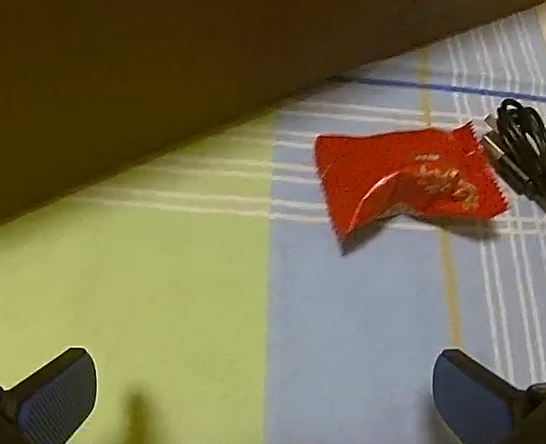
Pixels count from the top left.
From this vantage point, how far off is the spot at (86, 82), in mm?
183 mm.
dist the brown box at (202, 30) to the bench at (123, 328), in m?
0.109 m.
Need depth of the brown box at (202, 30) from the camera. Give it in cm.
19.1 cm.
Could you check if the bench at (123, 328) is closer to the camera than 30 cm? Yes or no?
Yes.
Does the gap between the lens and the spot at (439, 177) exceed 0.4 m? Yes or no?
No.
